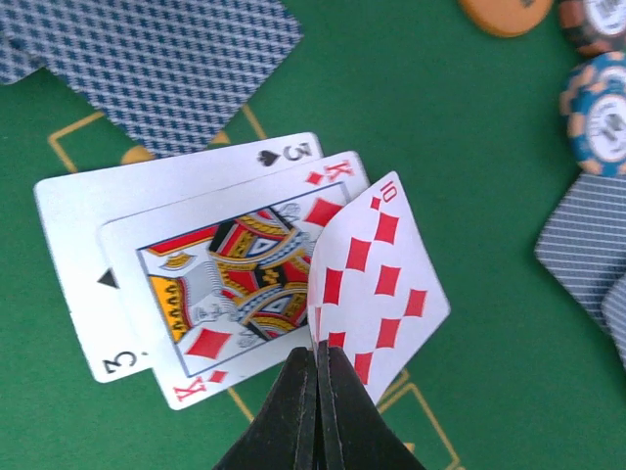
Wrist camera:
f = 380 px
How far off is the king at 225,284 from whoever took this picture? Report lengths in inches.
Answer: ~4.6 in
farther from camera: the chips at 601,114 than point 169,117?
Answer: yep
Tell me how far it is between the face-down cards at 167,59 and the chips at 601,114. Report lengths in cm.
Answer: ~16.7 cm
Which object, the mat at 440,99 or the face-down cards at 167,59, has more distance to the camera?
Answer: the mat
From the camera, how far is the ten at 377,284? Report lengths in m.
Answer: ~0.133 m
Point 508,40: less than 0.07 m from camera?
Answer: nope
